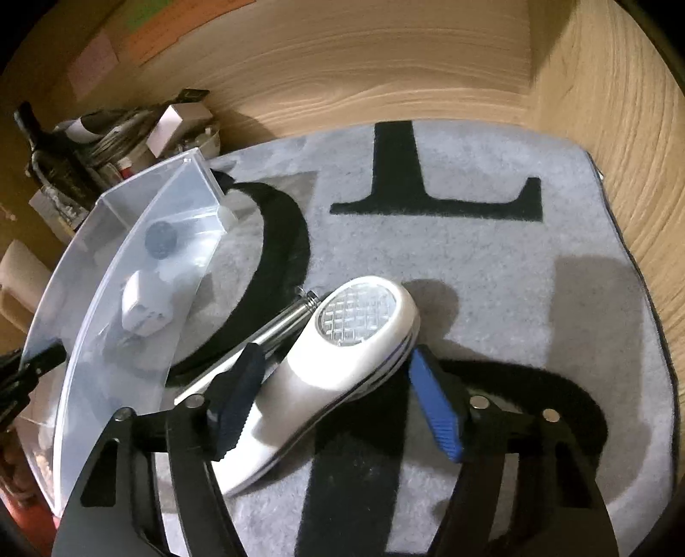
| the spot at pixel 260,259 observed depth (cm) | 18.0 |
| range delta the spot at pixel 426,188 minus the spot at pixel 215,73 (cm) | -5.4 |
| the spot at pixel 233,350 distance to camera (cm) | 13.1 |
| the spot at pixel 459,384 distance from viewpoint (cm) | 8.0 |
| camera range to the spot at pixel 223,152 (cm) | 34.4 |
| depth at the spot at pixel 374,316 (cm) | 10.3 |
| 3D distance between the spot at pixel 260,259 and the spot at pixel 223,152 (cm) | 27.6 |
